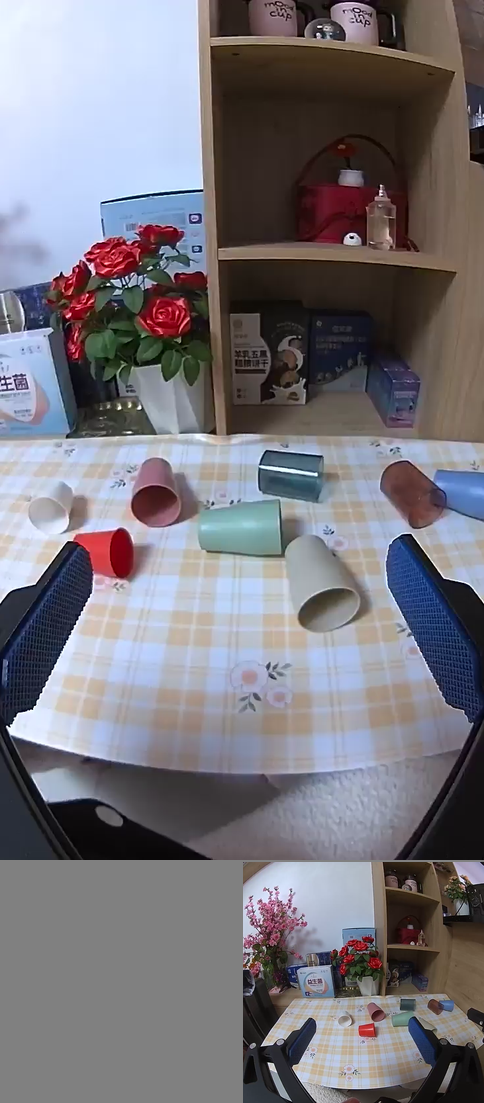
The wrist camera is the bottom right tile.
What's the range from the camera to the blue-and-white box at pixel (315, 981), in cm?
79.0 cm
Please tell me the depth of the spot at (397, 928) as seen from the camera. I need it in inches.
32.7 in
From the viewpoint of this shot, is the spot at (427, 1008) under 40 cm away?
Nope
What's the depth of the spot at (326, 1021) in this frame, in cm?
55.0 cm
